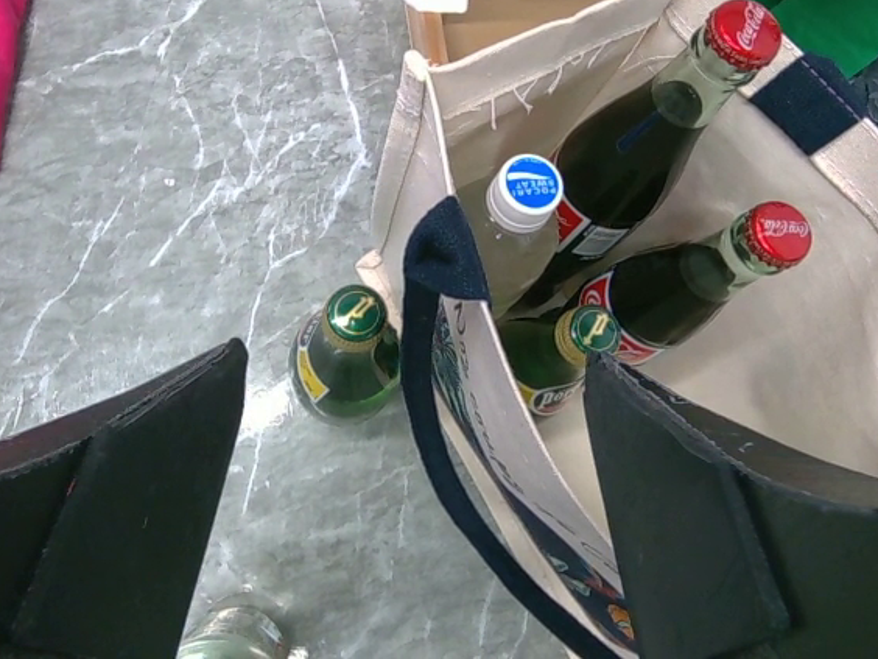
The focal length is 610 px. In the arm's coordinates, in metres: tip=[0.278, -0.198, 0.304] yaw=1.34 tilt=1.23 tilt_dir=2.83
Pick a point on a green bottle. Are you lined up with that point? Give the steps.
Green bottle: pixel (545, 348)
Spot straight below the gripper: (338, 453)
Error right in the picture ≈ 0.090 m
Error up in the picture ≈ 0.043 m
Picture right, in the arm's axes = (cos(yaw), sin(yaw)) = (cos(1.34), sin(1.34)) = (0.229, 0.973)
Picture up, in the arm's axes = (-sin(yaw), cos(yaw)) = (-0.973, 0.229)
Move = error right × picture right + error up × picture up = 0.090 × (0.229, 0.973) + 0.043 × (-0.973, 0.229) = (-0.021, 0.097) m
Target = tip + move = (0.278, -0.198) + (-0.021, 0.097) = (0.257, -0.101) m
Distance to move = √((-0.021)² + 0.097²) = 0.099 m
Lined up (within 0.02 m)? 0.099 ≥ 0.02, so no
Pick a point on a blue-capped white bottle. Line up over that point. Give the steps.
Blue-capped white bottle: pixel (511, 206)
Spot straight below the gripper: (338, 453)
Error right in the picture ≈ 0.055 m
Error up in the picture ≈ 0.091 m
Picture right, in the arm's axes = (cos(yaw), sin(yaw)) = (cos(1.34), sin(1.34)) = (0.229, 0.973)
Picture up, in the arm's axes = (-sin(yaw), cos(yaw)) = (-0.973, 0.229)
Move = error right × picture right + error up × picture up = 0.055 × (0.229, 0.973) + 0.091 × (-0.973, 0.229) = (-0.076, 0.074) m
Target = tip + move = (0.278, -0.198) + (-0.076, 0.074) = (0.202, -0.124) m
Distance to move = √((-0.076)² + 0.074²) = 0.106 m
Lined up to begin with (within 0.02 m)? 0.106 ≥ 0.02, so no
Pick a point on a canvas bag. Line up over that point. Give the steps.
Canvas bag: pixel (819, 359)
Spot straight below the gripper: (338, 453)
Error right in the picture ≈ 0.232 m
Error up in the picture ≈ 0.041 m
Picture right, in the arm's axes = (cos(yaw), sin(yaw)) = (cos(1.34), sin(1.34)) = (0.229, 0.973)
Picture up, in the arm's axes = (-sin(yaw), cos(yaw)) = (-0.973, 0.229)
Move = error right × picture right + error up × picture up = 0.232 × (0.229, 0.973) + 0.041 × (-0.973, 0.229) = (0.013, 0.235) m
Target = tip + move = (0.278, -0.198) + (0.013, 0.235) = (0.291, 0.037) m
Distance to move = √(0.013² + 0.235²) = 0.235 m
Lined up to begin with (within 0.02 m)? 0.235 ≥ 0.02, so no
